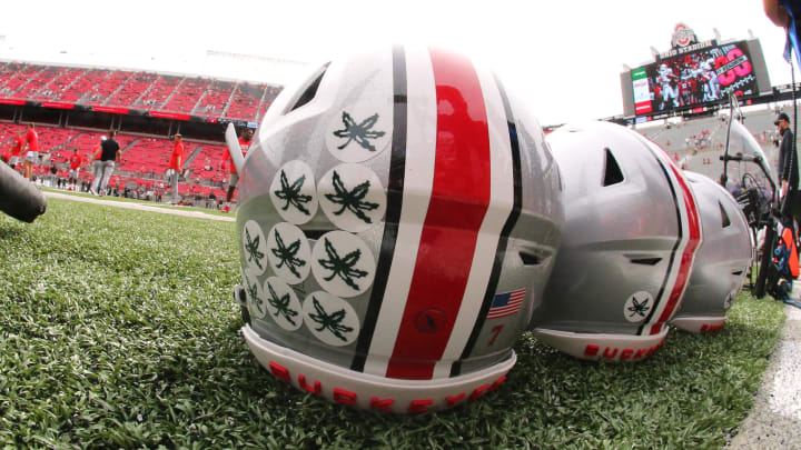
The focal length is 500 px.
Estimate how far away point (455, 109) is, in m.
0.359
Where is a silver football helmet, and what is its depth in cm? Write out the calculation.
Location: (396, 230)
Opposite edges: (363, 407), (429, 50)
Apparent size = sqrt((429 - 363)^2 + (407 - 50)^2) = 363 px
Physical size ≈ 26.0 cm
Distance = focal length * physical size / apparent size = 500 * 26.0 / 363 = 35.8 cm
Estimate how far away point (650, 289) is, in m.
0.480
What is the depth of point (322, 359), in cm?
36.7
